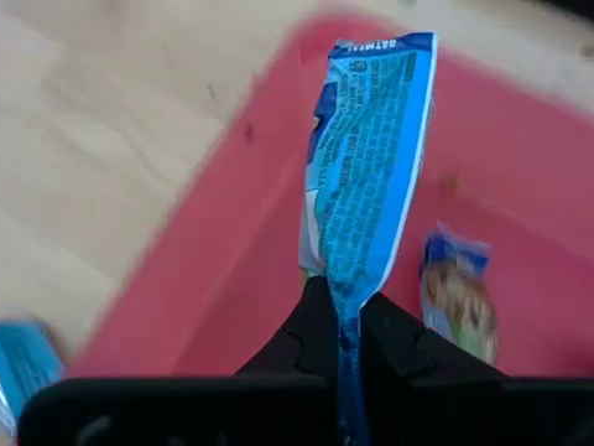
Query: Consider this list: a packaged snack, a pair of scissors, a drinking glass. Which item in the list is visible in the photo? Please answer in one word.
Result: Snack
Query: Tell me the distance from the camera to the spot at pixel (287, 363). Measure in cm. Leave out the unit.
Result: 6.1
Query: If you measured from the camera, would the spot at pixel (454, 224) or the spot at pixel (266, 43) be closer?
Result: spot at pixel (454, 224)
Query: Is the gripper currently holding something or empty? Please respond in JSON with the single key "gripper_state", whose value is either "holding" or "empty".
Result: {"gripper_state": "holding"}
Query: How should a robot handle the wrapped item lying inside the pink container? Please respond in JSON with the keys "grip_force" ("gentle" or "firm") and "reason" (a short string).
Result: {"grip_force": "gentle", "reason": "The item is in a thin, flexible wrapper, and a strong squeeze could crush its contents."}
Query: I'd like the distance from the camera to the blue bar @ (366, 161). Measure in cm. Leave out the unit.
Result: 10.2
